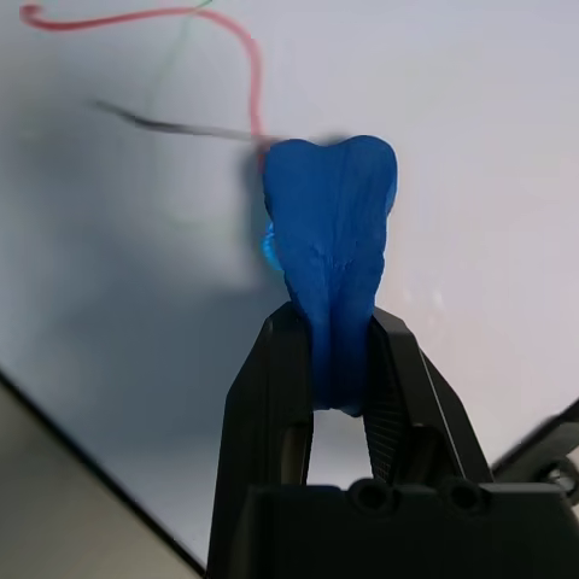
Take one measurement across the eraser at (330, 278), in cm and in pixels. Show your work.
Physical size ≈ 6.8 cm
Endpoints: (330, 145), (330, 408)
Size in the image = 408 − 145 = 263 px
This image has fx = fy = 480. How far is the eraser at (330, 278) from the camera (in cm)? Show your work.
Depth = focal length × physical size / size in the image = 480 × 6.8 / 263 = 12.4 cm
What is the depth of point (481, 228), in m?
0.16
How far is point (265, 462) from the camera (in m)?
0.07
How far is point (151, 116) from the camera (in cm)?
15.7
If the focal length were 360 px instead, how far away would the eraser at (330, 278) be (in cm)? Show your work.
Depth = focal length × physical size / size in the image = 360 × 6.8 / 263 = 9.3 cm
